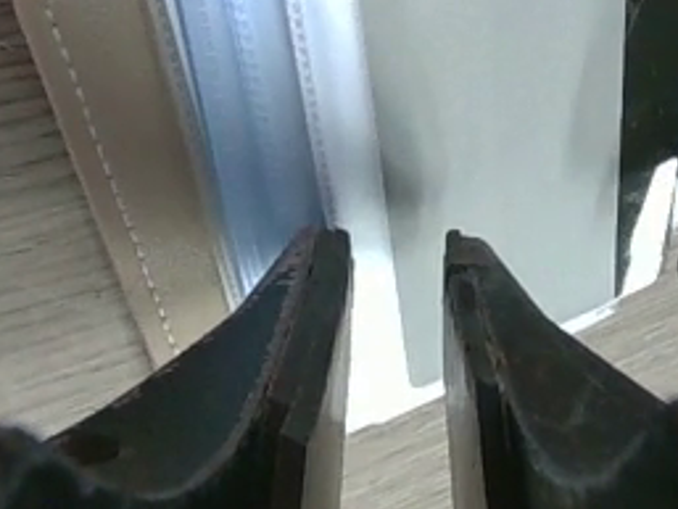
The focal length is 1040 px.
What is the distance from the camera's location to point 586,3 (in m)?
0.146

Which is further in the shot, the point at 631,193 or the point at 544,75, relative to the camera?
the point at 631,193

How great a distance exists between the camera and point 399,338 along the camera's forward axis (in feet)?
0.564

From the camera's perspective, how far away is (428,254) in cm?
16.2

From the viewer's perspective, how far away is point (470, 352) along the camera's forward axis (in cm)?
9.7

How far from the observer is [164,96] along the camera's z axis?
132 mm

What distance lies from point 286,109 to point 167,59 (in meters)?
0.017

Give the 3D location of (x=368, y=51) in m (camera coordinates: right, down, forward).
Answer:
(0.004, -0.027, 0.134)

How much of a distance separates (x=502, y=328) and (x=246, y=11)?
51mm

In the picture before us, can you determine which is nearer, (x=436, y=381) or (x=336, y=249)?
(x=336, y=249)

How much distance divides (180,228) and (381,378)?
0.049m

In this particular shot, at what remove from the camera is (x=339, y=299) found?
121 millimetres

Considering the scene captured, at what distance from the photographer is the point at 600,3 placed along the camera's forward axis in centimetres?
14.7

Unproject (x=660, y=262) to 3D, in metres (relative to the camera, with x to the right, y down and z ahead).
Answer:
(0.062, 0.001, 0.198)

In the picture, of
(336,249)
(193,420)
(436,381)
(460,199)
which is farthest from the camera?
(436,381)

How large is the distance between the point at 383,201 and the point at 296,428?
73mm

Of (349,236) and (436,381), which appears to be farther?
(436,381)

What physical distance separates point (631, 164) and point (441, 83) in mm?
48

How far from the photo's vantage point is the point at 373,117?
0.463ft

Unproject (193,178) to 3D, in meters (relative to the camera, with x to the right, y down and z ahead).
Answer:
(-0.019, -0.011, 0.142)

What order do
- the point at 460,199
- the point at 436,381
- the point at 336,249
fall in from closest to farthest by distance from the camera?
the point at 336,249 < the point at 460,199 < the point at 436,381

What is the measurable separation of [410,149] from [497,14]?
0.075ft

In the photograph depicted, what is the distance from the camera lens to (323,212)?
15.0cm
